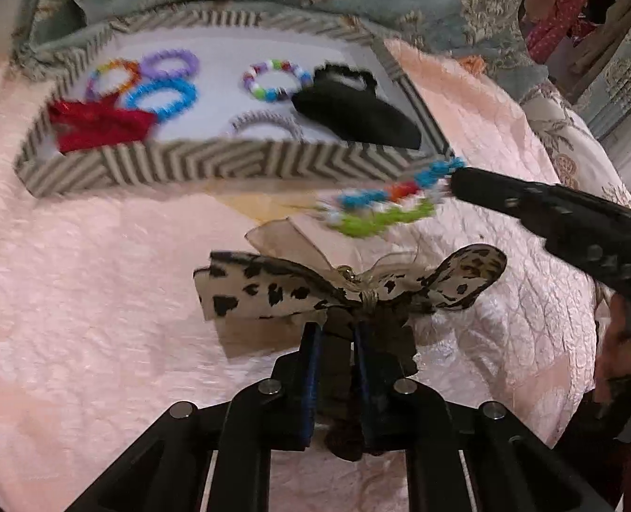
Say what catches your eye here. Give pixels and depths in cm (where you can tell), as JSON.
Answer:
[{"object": "striped tray", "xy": [160, 166], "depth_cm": 14.9}, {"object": "pink quilt", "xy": [79, 316]}, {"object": "cream bow", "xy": [292, 292]}]

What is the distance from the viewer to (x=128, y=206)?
15.1 cm

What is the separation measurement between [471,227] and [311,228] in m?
0.137

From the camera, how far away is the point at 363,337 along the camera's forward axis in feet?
0.339

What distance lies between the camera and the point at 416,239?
7.55 inches

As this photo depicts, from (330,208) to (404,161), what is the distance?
6.3 cm

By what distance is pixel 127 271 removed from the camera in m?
0.136

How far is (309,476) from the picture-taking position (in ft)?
0.352

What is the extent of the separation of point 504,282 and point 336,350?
16.3cm

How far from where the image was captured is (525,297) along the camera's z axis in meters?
0.191

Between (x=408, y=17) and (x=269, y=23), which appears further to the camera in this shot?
(x=408, y=17)

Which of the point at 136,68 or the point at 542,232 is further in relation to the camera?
the point at 136,68

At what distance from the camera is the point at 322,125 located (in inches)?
8.72

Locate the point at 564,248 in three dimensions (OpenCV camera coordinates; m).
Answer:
(0.079, -0.002, 0.067)

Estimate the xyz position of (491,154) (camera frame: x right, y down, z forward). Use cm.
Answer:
(20.9, -12.3, 28.5)

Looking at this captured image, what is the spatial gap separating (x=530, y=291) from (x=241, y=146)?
248mm

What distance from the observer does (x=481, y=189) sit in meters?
0.126

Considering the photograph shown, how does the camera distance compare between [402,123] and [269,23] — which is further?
[269,23]
